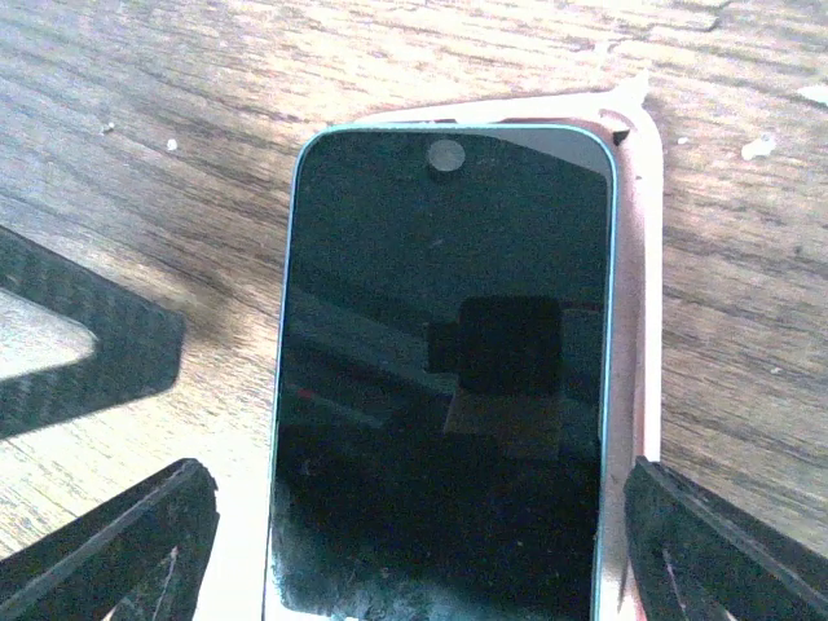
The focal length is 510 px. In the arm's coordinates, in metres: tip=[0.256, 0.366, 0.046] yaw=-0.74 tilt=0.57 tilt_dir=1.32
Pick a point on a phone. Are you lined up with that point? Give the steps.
Phone: at (444, 395)
Spot straight below the gripper: (429, 483)
Gap right in the image ≈ 0.003 m
Gap up in the image ≈ 0.018 m
Image right, in the arm's axes = (cos(yaw), sin(yaw)) = (cos(-0.74), sin(-0.74)) = (0.738, -0.674)
Image up, in the arm's axes = (-sin(yaw), cos(yaw)) = (0.674, 0.738)
Move = gap right * image right + gap up * image up = 0.003 * (0.738, -0.674) + 0.018 * (0.674, 0.738) = (0.014, 0.011) m
Target = tip + move = (0.256, 0.366) + (0.014, 0.011) = (0.270, 0.377) m
Distance to move = sqrt(0.014^2 + 0.011^2) = 0.018 m
Lined up (within 0.02 m)? 0.018 < 0.02, so yes
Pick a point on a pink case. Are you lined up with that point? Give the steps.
Pink case: at (613, 113)
Spot straight below the gripper: (429, 483)
Gap right in the image ≈ 0.038 m
Gap up in the image ≈ 0.081 m
Image right, in the arm's axes = (cos(yaw), sin(yaw)) = (cos(-0.74), sin(-0.74)) = (0.738, -0.674)
Image up, in the arm's axes = (-sin(yaw), cos(yaw)) = (0.674, 0.738)
Move = gap right * image right + gap up * image up = 0.038 * (0.738, -0.674) + 0.081 * (0.674, 0.738) = (0.083, 0.034) m
Target = tip + move = (0.256, 0.366) + (0.083, 0.034) = (0.339, 0.400) m
Distance to move = sqrt(0.083^2 + 0.034^2) = 0.090 m
Lined up (within 0.02 m)? 0.090 >= 0.02, so no
